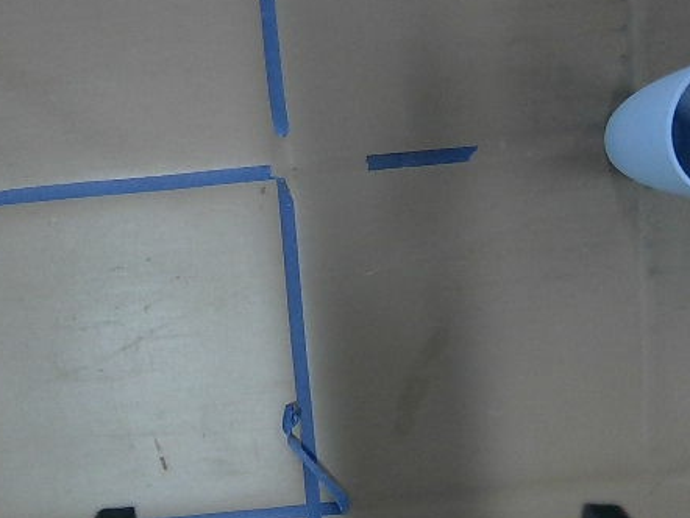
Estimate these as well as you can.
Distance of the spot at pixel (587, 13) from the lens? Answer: ~47.7 centimetres
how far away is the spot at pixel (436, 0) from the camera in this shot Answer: ~47.0 centimetres
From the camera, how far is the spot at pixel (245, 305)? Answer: ~48.9 centimetres
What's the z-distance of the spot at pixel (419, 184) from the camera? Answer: ~48.5 centimetres
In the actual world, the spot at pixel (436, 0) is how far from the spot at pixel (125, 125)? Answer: ~21.8 centimetres
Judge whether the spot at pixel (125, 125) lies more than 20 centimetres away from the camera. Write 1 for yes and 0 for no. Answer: 1
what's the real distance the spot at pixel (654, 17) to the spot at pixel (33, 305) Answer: ~45.4 centimetres
